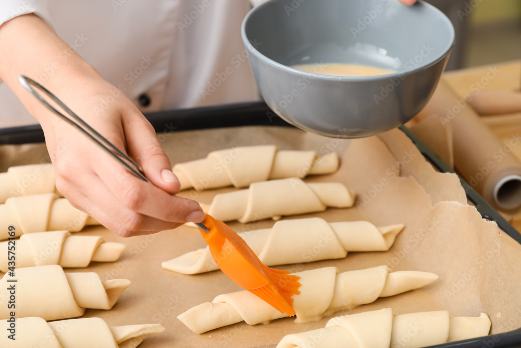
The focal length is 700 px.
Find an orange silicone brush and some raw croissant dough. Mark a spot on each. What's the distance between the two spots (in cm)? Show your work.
Orange silicone brush: at (249, 266), depth ~ 40.2 cm
Raw croissant dough: at (310, 297), depth ~ 43.4 cm
Difference in the image plane ~ 4.4 cm
Depth difference = 43.4 - 40.2 = 3.2 cm
Total distance = sqrt(difference in the image plane**2 + depth difference**2) = sqrt(4.4**2 + 3.2**2) = 5.4 cm
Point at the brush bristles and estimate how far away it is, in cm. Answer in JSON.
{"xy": [279, 289], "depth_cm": 42.9}
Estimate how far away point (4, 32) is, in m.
0.419
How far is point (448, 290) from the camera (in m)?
0.450
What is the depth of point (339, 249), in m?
0.477
